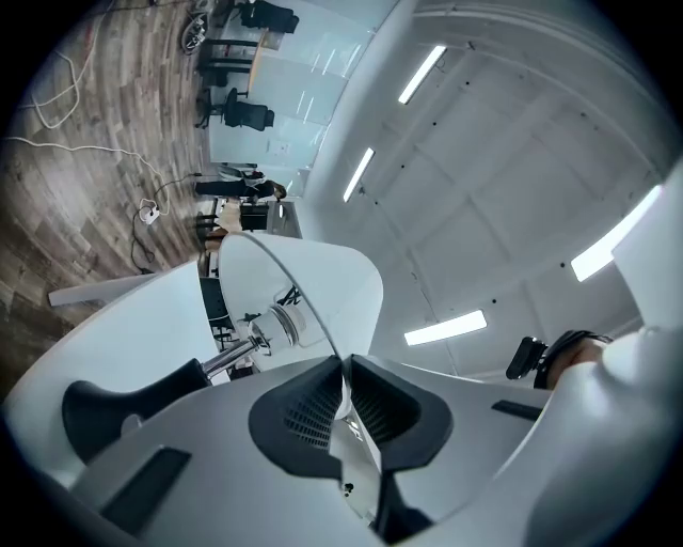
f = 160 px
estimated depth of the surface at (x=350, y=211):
455cm
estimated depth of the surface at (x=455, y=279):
241cm
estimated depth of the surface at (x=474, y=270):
213cm
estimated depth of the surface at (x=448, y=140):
209cm
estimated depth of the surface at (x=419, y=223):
291cm
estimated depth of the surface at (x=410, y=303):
316cm
